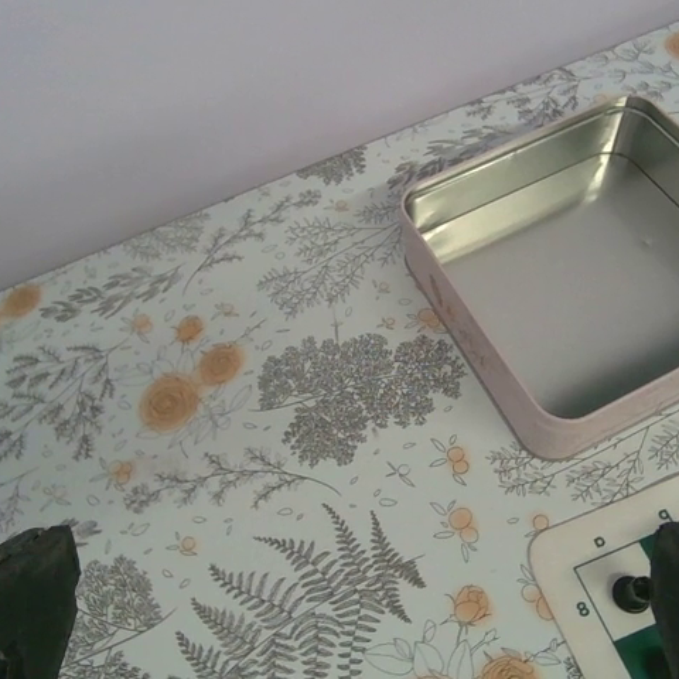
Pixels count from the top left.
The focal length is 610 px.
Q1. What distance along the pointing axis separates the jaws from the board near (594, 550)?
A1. 0.171 m

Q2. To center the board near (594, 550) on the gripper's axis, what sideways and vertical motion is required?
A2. right by 0.124 m and down by 0.164 m

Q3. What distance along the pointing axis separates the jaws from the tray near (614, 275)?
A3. 0.311 m

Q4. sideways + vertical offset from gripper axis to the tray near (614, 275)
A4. right by 0.168 m and down by 0.060 m

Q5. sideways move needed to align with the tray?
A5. right by 0.168 m

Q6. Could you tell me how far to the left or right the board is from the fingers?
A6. right by 0.124 m

